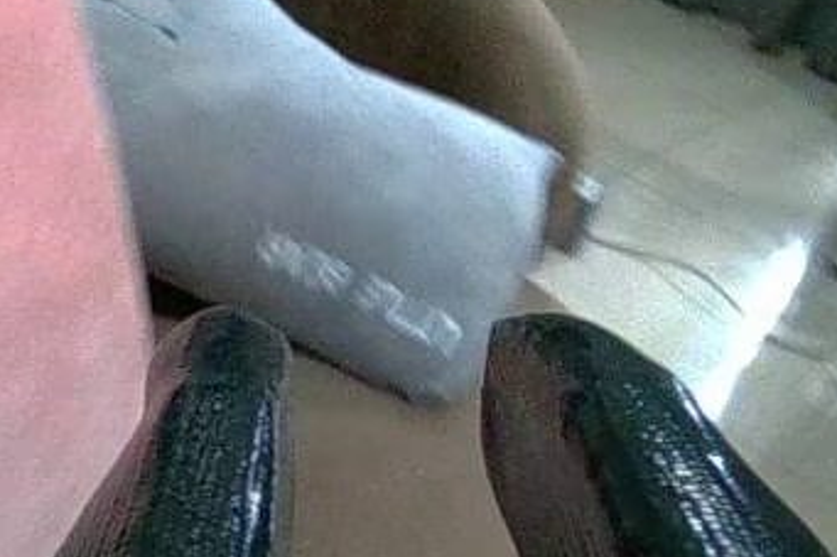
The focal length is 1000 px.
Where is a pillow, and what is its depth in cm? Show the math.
Pixel: (312, 195)
Endpoints: (193, 291), (341, 57)
Size in pixels = √((341 − 193)² + (291 − 57)²) = 277 px
True size ≈ 19.8 cm
Distance from the camera = focal length × true size / size in pixels = 1000 × 19.8 / 277 = 71.5 cm
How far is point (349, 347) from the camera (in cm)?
68.6
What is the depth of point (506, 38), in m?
0.831
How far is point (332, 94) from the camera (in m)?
0.690
